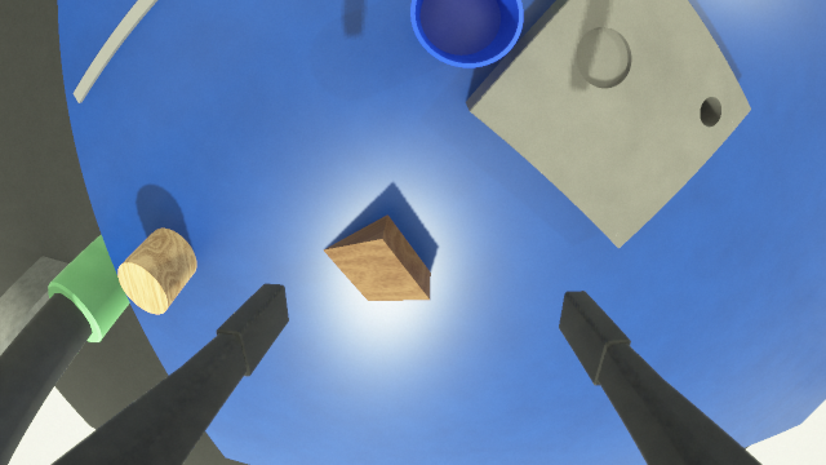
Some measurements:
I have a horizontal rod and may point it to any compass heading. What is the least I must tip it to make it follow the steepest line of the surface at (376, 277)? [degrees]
About 27 degrees.
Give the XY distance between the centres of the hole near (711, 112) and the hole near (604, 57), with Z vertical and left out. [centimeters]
About 7.5 cm.
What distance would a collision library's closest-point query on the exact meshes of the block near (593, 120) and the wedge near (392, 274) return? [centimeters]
About 7.8 cm.
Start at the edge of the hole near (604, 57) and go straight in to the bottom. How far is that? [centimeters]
About 0.4 cm.
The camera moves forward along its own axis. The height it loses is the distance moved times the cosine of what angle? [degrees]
About 32 degrees.
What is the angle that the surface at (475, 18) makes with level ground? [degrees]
About 0 degrees.
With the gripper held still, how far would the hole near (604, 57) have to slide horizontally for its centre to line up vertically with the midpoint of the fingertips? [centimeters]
About 11.4 cm.
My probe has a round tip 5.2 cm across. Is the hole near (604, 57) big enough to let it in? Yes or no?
No.
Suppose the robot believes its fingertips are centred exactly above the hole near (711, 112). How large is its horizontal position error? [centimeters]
About 16.7 cm.
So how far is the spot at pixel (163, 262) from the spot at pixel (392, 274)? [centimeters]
About 15.8 cm.
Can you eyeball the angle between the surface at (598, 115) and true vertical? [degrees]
About 90 degrees.
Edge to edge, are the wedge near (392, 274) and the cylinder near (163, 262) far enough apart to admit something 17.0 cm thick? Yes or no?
No.
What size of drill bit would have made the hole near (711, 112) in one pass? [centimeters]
About 1.7 cm.
